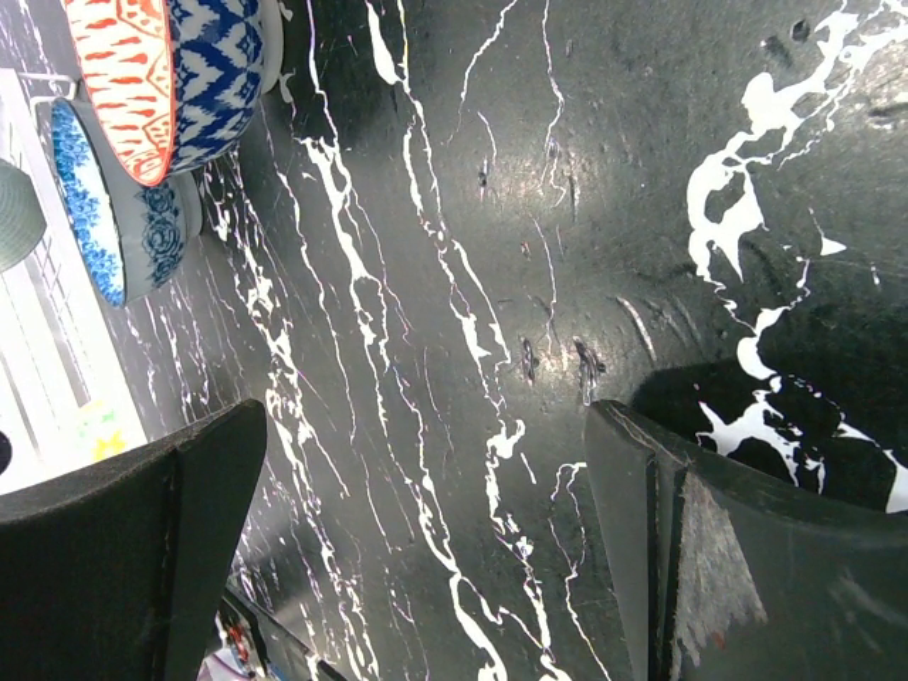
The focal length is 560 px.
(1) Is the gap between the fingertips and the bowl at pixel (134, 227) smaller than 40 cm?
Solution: yes
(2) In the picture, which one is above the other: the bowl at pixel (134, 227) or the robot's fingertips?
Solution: the bowl at pixel (134, 227)
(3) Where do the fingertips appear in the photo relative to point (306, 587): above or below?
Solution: above
